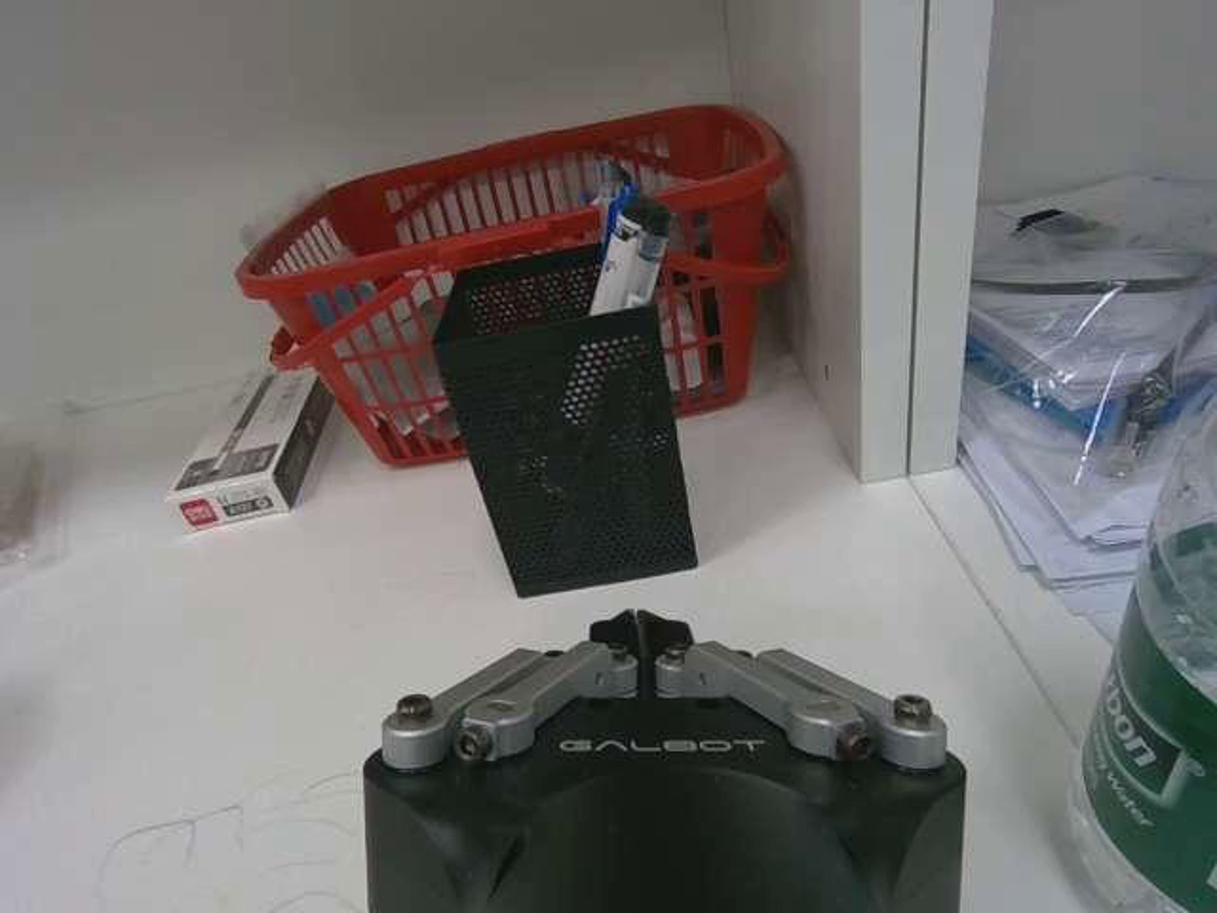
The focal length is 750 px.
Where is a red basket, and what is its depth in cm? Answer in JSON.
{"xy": [352, 274], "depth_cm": 30.4}
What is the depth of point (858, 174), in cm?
24.1
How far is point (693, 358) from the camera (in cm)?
35.2
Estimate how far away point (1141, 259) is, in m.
0.291
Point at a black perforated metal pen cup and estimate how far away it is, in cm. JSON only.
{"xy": [560, 394], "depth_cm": 24.2}
